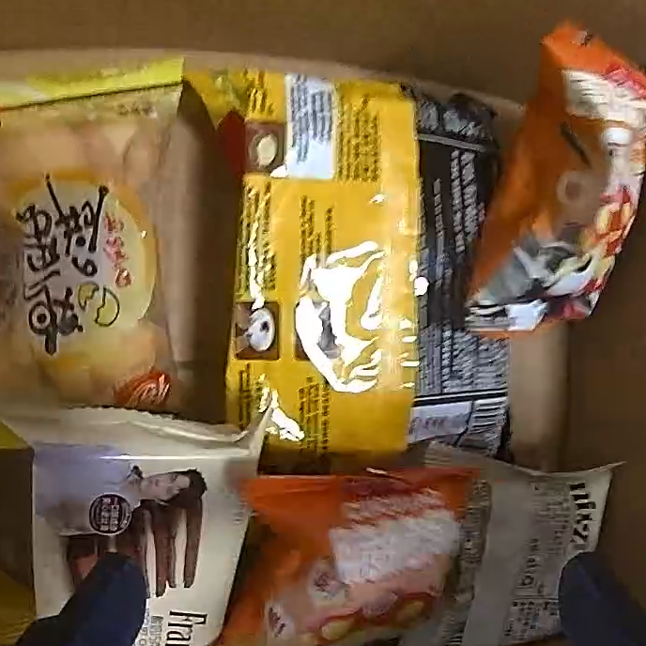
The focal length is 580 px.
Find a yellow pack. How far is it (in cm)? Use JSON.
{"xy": [321, 154], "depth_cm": 15.6}
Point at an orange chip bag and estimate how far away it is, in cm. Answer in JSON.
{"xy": [597, 124], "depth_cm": 13.6}
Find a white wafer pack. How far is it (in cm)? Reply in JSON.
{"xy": [530, 522], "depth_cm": 18.7}
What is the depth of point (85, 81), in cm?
14.5
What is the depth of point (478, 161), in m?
0.18
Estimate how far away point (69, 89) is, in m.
0.14
